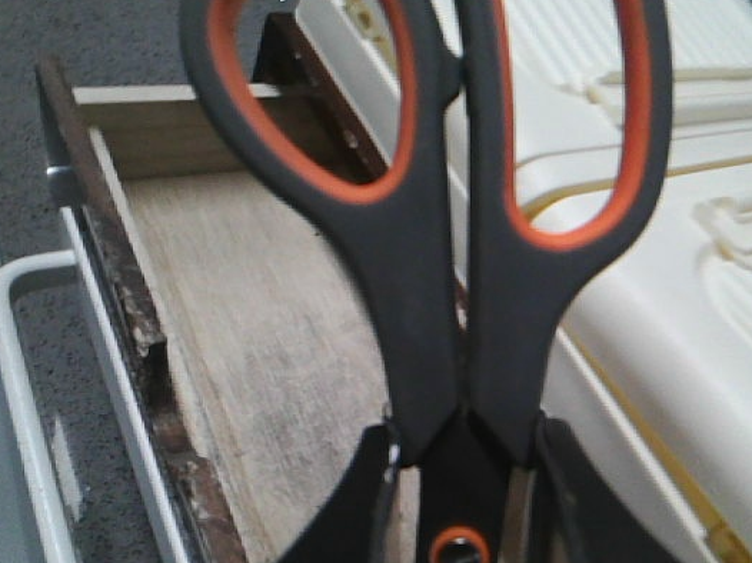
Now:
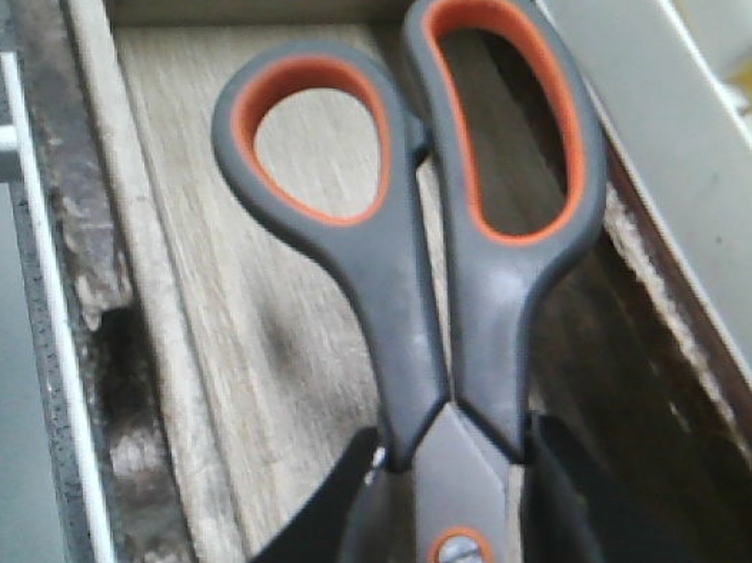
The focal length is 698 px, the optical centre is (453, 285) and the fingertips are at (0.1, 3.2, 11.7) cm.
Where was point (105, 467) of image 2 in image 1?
[150, 435]
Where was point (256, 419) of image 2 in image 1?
[228, 429]
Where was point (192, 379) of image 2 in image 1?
[192, 391]
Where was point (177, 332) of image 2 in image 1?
[181, 365]
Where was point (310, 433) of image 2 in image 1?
[265, 436]
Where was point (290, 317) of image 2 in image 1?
[246, 363]
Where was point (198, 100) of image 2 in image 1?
[171, 226]
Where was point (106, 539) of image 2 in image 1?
[156, 472]
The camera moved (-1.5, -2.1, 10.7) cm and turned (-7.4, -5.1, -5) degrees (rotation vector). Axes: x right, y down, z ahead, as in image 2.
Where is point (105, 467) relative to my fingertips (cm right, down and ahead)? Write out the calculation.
Match in image 1: (150, 435)
Lens distortion: small
Without the rotation = (150, 435) rotated by (7.4, 5.1, 5) degrees = (218, 317)
Disparity in y = 317 - 467 = -150 px
Pixels from centre = 317 - 285 = 32 px
Depth = (focal length × move down - pixels from centre × move ahead) / disparity = (698 × (-2.1) - 32 × 10.7) / (-150) = (-1465.8 - 342.4) / (-150) = -1808.2 / (-150) = 12.1 cm
Right of the camera = (x - centre x) × depth / focal length = (105 - 453) × 12.1 / 698 = -6.0 cm
Down from the camera = (y - centre y) × depth / focal length = (467 - 285) × 12.1 / 698 = 3.2 cm
From the fingertips = (right, down, depth) - fingertips = (-6.0, 3.2, 12.1) - (0.1, 3.2, 11.7) = (-6.1, 0.0, 0.4) cm
Between the fingers? no
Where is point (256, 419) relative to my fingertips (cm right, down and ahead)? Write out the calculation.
Match in image 1: (228, 429)
Lens distortion: small
Without the rotation = (228, 429) rotated by (7.4, 5.1, 5) degrees = (291, 318)
Disparity in y = 318 - 419 = -101 px
Pixels from centre = 318 - 285 = 33 px
Depth = (focal length × move down - pixels from centre × move ahead) / disparity = (698 × (-2.1) - 33 × 10.7) / (-101) = (-1465.8 - 353.1) / (-101) = -1818.9 / (-101) = 18.0 cm
Right of the camera = (x - centre x) × depth / focal length = (256 - 453) × 18.0 / 698 = -5.1 cm
Down from the camera = (y - centre y) × depth / focal length = (419 - 285) × 18.0 / 698 = 3.5 cm
From the fingertips = (right, down, depth) - fingertips = (-5.1, 3.5, 18.0) - (0.1, 3.2, 11.7) = (-5.2, 0.3, 6.3) cm
Between the fingers? no
